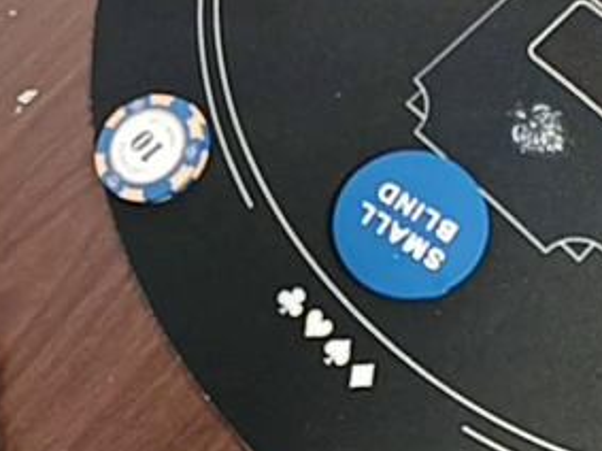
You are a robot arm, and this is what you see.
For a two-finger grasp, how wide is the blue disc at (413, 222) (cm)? About 4.8 cm across.
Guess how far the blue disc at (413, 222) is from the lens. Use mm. It's 221 mm away.
